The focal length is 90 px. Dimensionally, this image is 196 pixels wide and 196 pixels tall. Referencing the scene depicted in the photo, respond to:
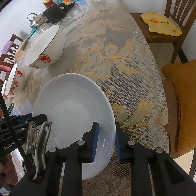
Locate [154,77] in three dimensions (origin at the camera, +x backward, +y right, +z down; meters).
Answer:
(-0.121, 0.085, -0.033)

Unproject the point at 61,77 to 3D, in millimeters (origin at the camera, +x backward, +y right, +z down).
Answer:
(-145, -62, -35)

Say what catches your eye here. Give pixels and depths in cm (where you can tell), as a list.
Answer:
- kettle (36, 19)
- black pot (55, 12)
- table (121, 84): 13.7 cm
- orange cushion (194, 102)

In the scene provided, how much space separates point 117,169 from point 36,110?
185mm

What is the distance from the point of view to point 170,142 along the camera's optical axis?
0.301m

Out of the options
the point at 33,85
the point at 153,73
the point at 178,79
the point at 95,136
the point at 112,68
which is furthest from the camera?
the point at 178,79

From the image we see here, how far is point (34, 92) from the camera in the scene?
0.720ft

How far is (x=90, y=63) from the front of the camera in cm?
16.7

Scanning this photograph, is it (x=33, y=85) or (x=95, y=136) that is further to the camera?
(x=33, y=85)

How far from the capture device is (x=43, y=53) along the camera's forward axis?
0.470 feet

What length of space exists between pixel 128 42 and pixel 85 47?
92 mm

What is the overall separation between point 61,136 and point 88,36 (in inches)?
9.03

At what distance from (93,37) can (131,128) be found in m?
0.205

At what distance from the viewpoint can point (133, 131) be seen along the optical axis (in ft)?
0.383

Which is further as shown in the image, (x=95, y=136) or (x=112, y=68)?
(x=112, y=68)

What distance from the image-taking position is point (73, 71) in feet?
0.581

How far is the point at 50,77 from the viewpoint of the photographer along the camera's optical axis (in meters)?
0.202

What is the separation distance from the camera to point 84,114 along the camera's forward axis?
0.139 meters
